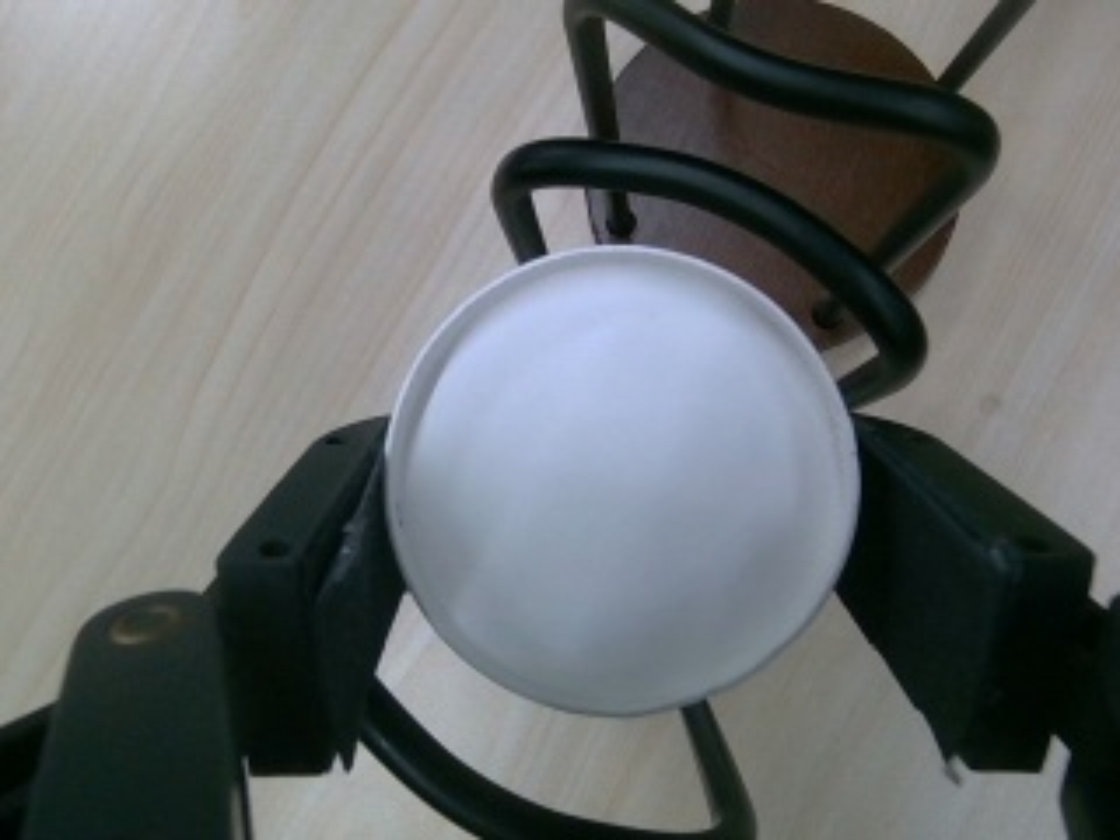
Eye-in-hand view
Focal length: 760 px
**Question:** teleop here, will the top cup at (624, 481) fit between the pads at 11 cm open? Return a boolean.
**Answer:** true

